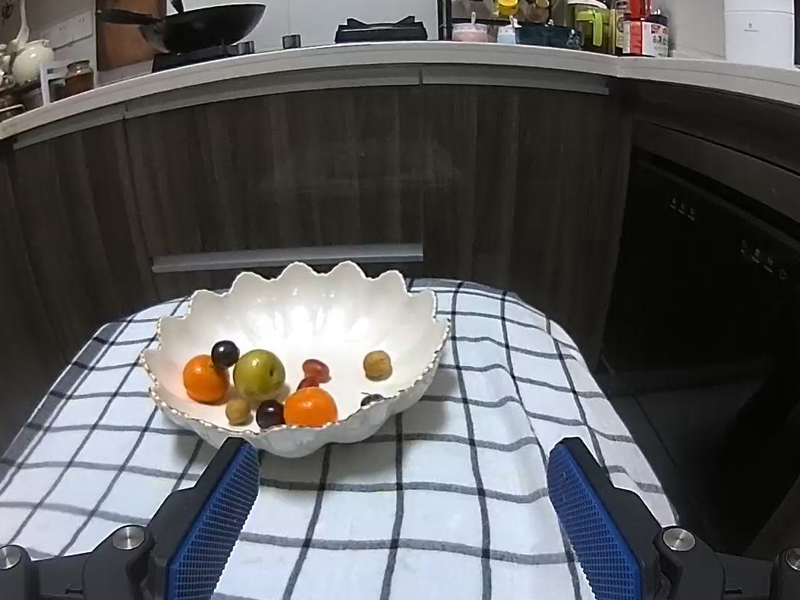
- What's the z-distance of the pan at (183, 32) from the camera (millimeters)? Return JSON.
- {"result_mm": 840}
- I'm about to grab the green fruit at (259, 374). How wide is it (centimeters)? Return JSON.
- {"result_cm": 4.7}
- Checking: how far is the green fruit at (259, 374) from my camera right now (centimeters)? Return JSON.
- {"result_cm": 39.7}
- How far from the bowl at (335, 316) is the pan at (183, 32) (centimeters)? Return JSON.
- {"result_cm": 83.6}
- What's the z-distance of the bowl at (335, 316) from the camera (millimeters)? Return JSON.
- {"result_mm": 526}
